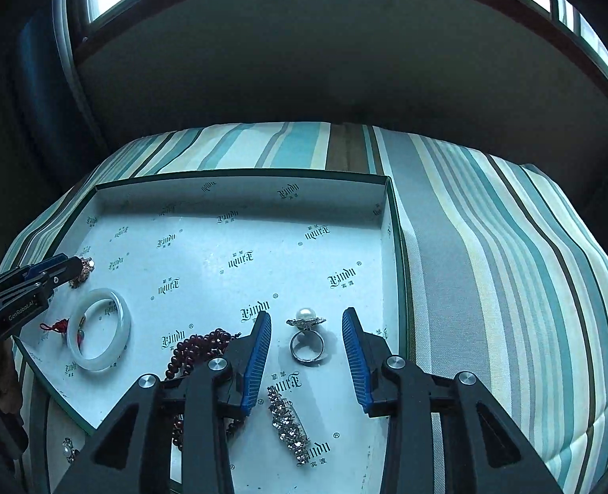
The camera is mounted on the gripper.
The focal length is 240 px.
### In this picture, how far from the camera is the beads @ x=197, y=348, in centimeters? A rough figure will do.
12 cm

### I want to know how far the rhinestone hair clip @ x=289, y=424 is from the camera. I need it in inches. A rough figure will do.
4 in

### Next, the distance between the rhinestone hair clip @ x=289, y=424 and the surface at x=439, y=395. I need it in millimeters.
72 mm

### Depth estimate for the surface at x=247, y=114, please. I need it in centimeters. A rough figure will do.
45 cm

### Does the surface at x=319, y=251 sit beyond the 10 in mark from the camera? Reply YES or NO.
NO

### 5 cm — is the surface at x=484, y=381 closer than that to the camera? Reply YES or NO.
NO

